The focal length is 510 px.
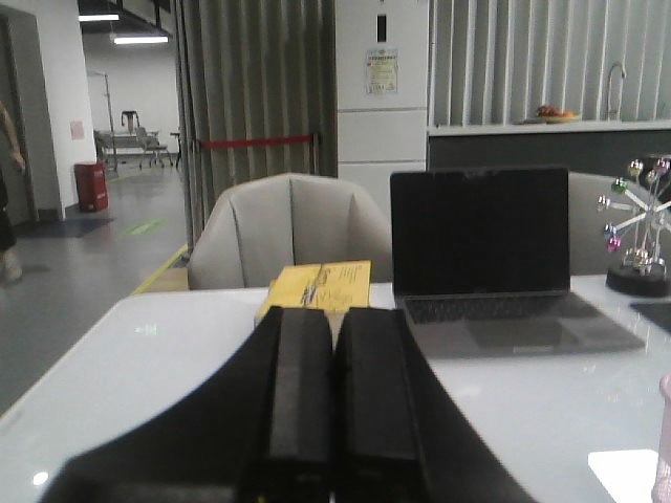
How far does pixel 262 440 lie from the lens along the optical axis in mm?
73

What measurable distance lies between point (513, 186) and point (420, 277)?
0.708 ft

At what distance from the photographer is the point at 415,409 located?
0.081m

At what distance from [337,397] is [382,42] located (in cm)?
332.0

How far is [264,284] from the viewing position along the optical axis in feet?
3.943

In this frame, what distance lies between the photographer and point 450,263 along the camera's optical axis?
2.832 ft

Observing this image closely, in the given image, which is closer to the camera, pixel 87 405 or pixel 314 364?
pixel 314 364

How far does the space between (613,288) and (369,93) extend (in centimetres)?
256.3

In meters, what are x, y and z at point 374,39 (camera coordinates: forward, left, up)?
(3.178, -0.237, 1.163)

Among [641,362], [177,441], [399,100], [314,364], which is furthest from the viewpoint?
[399,100]

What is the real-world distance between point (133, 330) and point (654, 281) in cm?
82.9

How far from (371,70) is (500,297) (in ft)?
8.596

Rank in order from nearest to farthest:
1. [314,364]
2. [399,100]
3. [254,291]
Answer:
[314,364], [254,291], [399,100]

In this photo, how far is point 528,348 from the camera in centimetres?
66.8

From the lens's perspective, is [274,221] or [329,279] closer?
[329,279]

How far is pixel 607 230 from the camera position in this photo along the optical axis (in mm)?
872

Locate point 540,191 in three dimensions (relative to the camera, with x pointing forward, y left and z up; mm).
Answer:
(862, -341, 62)

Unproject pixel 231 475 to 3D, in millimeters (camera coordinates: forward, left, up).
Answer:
(61, 12, -29)

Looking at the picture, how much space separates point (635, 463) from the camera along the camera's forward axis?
0.461 m

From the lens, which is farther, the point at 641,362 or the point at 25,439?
the point at 641,362

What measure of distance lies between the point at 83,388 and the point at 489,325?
53.4 centimetres

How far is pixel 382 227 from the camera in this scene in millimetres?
1155

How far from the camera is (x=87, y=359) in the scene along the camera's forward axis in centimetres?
68.0
